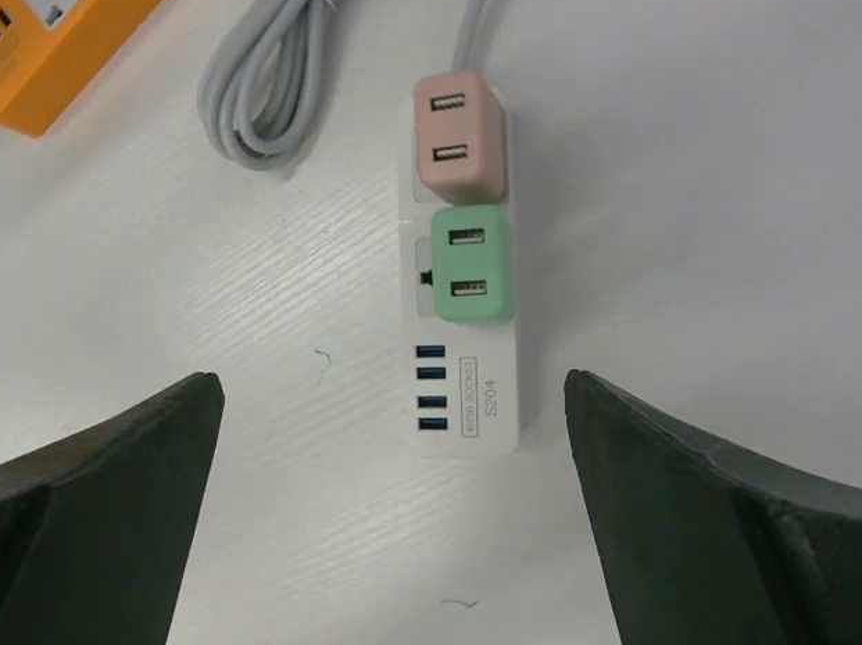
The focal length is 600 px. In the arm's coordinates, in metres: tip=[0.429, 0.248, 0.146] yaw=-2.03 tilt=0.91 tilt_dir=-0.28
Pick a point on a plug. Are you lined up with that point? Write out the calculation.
Plug: pixel (457, 104)
Going straight down, the gripper lands at: (448, 354)
Gap right in the picture ≈ 0.010 m
Gap up in the picture ≈ 0.089 m
Picture right, in the arm's axes = (cos(yaw), sin(yaw)) = (cos(-2.03), sin(-2.03)) = (-0.443, -0.896)
Picture up, in the arm's axes = (-sin(yaw), cos(yaw)) = (0.896, -0.443)
Move = gap right × picture right + gap up × picture up = 0.010 × (-0.443, -0.896) + 0.089 × (0.896, -0.443) = (0.075, -0.048) m
New position = tip + move = (0.429, 0.248) + (0.075, -0.048) = (0.504, 0.200) m
Length of the move = √(0.075² + (-0.048)²) = 0.089 m
Lined up (within 0.02 m)? 0.089 ≥ 0.02, so no
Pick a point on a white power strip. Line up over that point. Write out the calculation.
White power strip: pixel (469, 422)
Going straight down, the gripper lands at: (448, 354)
Gap right in the picture ≈ 0.009 m
Gap up in the picture ≈ -0.029 m
Picture right, in the arm's axes = (cos(yaw), sin(yaw)) = (cos(-2.03), sin(-2.03)) = (-0.443, -0.896)
Picture up, in the arm's axes = (-sin(yaw), cos(yaw)) = (0.896, -0.443)
Move = gap right × picture right + gap up × picture up = 0.009 × (-0.443, -0.896) + (-0.029) × (0.896, -0.443) = (-0.030, 0.005) m
New position = tip + move = (0.429, 0.248) + (-0.030, 0.005) = (0.399, 0.253) m
Length of the move = √((-0.030)² + 0.005²) = 0.030 m
Lined up already (within 0.02 m)? 0.030 ≥ 0.02, so no
